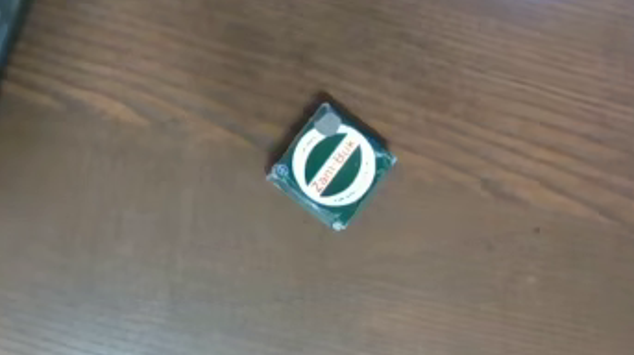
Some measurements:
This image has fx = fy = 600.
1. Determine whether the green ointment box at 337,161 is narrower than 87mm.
Yes.
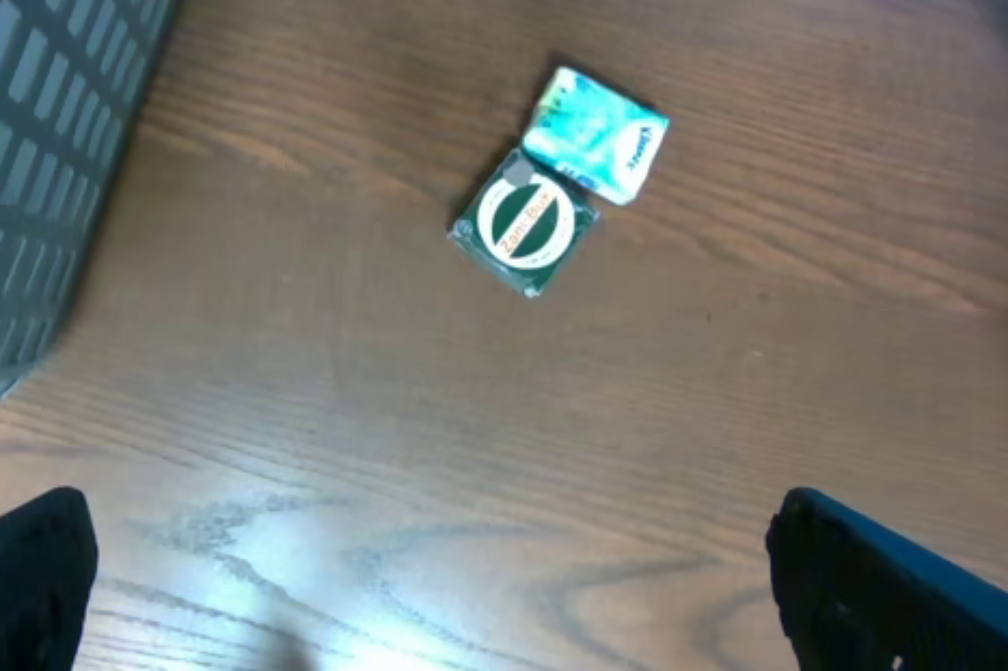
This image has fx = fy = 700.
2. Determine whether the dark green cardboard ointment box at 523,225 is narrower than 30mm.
No.
